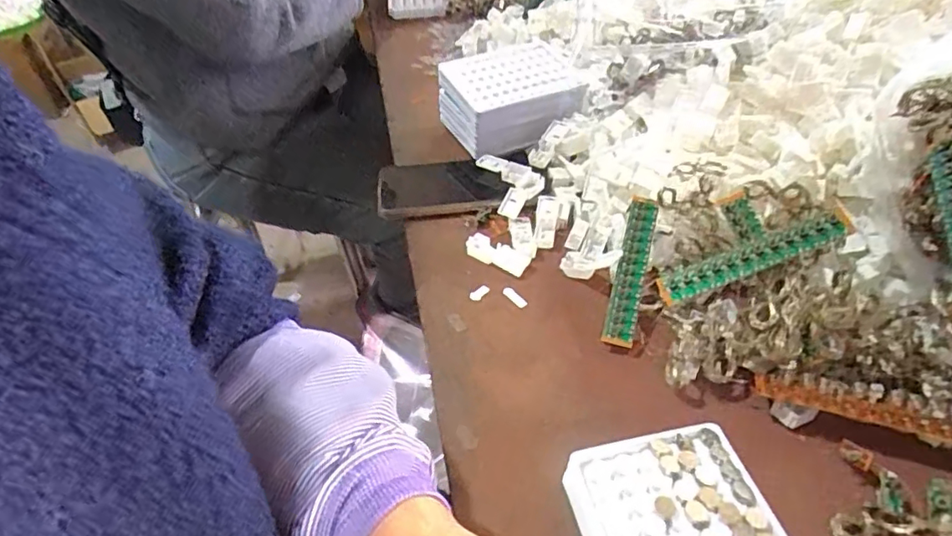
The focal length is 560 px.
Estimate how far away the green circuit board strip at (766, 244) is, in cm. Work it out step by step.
Edges: (657, 282), (841, 209)
Actual size ≈ 13.5 cm
Size in pixels = √((841 - 657)² + (282 - 209)²) = 198 px
Depth = focal length · actual size / size in pixels = 560 · 13.5 / 198 = 38.2 cm
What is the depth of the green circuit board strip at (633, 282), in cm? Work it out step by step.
Edges: (645, 199), (616, 346)
Actual size ≈ 11.5 cm
Size in pixels = √((645 - 616)² + (346 - 199)²) = 150 px
Depth = focal length · actual size / size in pixels = 560 · 11.5 / 150 = 42.9 cm
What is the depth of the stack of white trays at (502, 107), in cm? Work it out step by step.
Edges: (438, 91), (586, 91)
Actual size ≈ 15.8 cm
Size in pixels = 586 - 438 = 148 px
Depth = focal length · actual size / size in pixels = 560 · 15.8 / 148 = 59.8 cm
